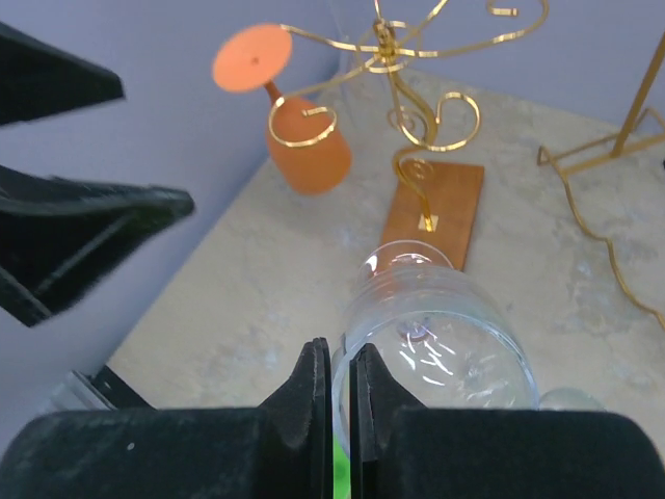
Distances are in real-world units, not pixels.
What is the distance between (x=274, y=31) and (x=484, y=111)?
0.446 m

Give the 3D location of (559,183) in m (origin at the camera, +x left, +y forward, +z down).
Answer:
(-0.325, 0.630, -0.095)

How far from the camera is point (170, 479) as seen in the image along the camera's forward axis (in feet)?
0.098

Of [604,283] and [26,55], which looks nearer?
[26,55]

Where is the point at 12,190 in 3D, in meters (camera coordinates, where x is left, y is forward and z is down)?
(0.104, 0.150, -0.019)

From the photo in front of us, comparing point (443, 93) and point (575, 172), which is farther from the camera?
point (443, 93)

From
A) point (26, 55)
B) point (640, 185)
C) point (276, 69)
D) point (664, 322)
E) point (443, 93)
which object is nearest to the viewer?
point (26, 55)

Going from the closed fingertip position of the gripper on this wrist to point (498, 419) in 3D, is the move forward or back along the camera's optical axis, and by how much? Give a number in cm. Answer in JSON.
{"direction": "back", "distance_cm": 11.4}

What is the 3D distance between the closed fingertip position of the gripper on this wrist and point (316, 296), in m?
0.512

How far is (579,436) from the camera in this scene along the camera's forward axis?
3.2cm

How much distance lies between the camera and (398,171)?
545mm

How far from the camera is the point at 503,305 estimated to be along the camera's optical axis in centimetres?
57.5

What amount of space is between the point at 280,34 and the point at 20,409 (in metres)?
0.637

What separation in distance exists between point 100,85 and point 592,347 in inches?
21.87

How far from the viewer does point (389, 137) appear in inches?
29.66

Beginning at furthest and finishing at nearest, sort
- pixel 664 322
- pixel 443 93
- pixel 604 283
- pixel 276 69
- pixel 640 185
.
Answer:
pixel 443 93
pixel 640 185
pixel 604 283
pixel 664 322
pixel 276 69

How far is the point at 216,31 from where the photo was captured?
0.662 m

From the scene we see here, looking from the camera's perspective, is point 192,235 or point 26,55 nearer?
point 26,55

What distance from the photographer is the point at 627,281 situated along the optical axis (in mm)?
546

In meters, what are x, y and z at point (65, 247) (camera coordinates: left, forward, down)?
(0.108, 0.186, -0.001)

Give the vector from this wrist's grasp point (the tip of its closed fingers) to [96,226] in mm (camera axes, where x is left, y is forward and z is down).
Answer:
(102, 45, -47)

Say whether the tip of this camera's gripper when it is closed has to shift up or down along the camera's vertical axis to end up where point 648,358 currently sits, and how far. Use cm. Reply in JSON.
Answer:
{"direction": "down", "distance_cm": 8.8}

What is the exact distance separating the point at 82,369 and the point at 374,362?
2.436ft

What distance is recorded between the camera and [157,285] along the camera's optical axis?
2.486 ft

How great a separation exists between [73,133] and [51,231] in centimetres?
46.0

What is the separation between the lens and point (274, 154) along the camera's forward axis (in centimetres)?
48.0

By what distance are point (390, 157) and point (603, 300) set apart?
0.375 metres
